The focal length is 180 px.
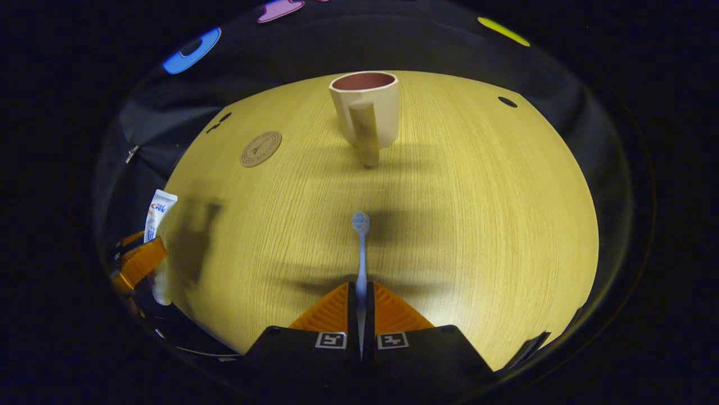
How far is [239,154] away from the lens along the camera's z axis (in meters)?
0.28

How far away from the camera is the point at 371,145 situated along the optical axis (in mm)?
167

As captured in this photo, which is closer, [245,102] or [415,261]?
[415,261]

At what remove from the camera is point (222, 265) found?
0.19m

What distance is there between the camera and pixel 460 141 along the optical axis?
0.687 feet

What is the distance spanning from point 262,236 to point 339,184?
4.79 inches

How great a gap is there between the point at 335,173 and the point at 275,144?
14.6 centimetres

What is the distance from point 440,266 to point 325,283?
11.4 centimetres

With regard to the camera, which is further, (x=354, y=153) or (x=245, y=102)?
(x=245, y=102)

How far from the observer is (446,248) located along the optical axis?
0.516 feet

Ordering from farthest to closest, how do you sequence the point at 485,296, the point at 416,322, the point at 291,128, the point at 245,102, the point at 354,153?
the point at 245,102
the point at 291,128
the point at 354,153
the point at 485,296
the point at 416,322

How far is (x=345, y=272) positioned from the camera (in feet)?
0.54

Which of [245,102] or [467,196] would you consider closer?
[467,196]

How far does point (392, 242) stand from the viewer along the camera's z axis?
170mm

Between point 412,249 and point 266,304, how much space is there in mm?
178

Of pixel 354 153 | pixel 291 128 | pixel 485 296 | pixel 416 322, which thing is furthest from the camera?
pixel 291 128

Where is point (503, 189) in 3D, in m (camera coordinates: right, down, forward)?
(0.176, -0.025, 0.169)

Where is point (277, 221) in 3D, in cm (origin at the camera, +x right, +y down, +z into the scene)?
(-10.0, 1.9, 20.3)

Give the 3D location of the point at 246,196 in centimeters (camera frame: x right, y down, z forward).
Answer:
(-16.9, -1.9, 23.1)

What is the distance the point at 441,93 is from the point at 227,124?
0.58 m

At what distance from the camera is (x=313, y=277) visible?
0.17 m

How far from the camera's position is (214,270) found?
18.7 cm

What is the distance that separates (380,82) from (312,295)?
11.43 inches
